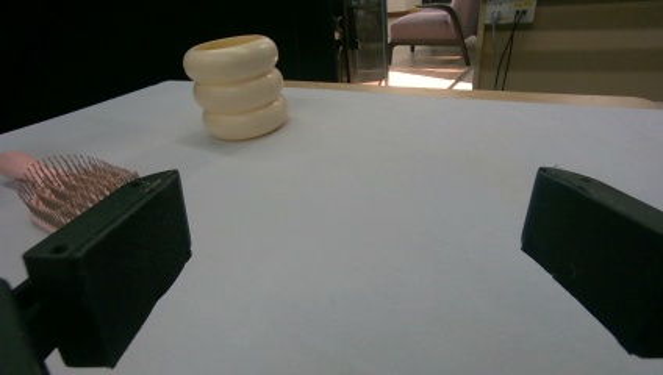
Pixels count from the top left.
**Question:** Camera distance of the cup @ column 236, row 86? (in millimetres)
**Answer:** Its depth is about 356 millimetres.

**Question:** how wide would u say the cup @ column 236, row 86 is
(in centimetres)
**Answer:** Probably around 9.8 centimetres.

